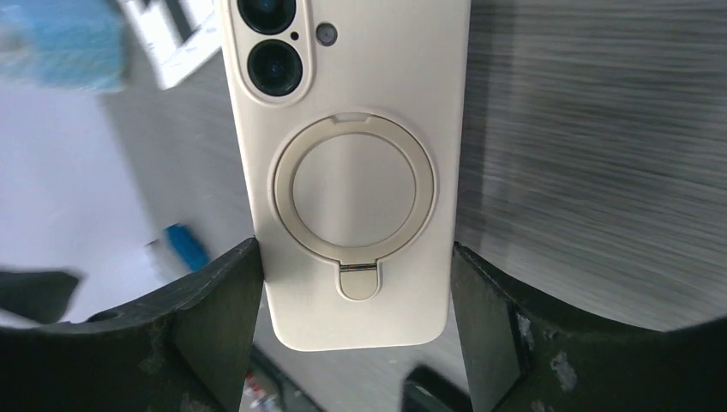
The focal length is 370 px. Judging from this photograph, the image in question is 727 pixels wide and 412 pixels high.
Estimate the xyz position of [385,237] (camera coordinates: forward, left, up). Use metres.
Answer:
(0.137, -0.007, -0.011)

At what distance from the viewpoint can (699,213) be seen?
106 millimetres

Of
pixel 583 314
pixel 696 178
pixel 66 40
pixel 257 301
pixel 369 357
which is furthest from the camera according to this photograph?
pixel 66 40

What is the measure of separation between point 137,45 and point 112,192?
1.298ft

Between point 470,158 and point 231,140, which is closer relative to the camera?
point 470,158

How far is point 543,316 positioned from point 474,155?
84 mm

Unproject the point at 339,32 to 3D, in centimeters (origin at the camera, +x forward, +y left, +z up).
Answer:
(10.7, 0.7, 5.0)

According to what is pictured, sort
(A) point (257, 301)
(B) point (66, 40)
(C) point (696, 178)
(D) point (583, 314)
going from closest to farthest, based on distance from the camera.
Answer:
(D) point (583, 314)
(C) point (696, 178)
(A) point (257, 301)
(B) point (66, 40)

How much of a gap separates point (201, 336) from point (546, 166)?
0.391ft

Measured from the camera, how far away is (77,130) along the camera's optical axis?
1.822ft

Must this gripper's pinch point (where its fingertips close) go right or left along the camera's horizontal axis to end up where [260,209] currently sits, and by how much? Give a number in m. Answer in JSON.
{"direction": "left", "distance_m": 0.034}

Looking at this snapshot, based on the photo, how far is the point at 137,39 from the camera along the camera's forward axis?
0.317 m

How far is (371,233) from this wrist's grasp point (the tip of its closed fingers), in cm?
1.6

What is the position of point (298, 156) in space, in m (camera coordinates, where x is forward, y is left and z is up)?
(0.122, 0.022, 0.017)

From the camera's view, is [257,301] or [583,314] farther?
[257,301]

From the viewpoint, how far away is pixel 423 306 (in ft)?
0.503

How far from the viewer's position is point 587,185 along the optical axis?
12.3 cm

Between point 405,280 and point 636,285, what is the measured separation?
3.14 inches

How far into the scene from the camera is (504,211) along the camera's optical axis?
14.8cm

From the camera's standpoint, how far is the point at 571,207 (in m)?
0.130

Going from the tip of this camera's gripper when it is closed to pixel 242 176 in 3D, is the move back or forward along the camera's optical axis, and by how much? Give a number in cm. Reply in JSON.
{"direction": "forward", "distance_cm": 14.2}

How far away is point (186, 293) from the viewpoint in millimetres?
89

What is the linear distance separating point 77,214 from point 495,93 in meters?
0.692

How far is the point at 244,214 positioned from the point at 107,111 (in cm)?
30.9

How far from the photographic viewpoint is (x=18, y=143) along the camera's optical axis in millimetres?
510

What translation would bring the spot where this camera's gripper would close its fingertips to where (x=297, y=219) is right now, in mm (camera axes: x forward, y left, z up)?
(-17, 21, 13)

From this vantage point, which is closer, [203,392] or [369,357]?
[203,392]
